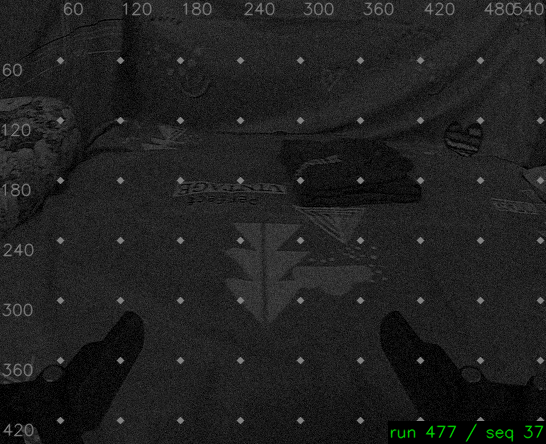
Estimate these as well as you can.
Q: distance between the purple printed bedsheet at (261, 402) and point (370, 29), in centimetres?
69.1 centimetres
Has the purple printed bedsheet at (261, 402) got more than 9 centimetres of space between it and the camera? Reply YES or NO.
YES
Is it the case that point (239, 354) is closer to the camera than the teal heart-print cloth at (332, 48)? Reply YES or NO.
YES
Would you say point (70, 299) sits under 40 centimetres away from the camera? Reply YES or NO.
YES
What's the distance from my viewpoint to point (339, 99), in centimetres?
59.8 centimetres
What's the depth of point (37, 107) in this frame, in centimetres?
41.3 centimetres
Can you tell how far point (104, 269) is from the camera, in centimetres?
29.4 centimetres
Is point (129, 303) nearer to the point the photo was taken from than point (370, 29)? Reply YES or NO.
YES
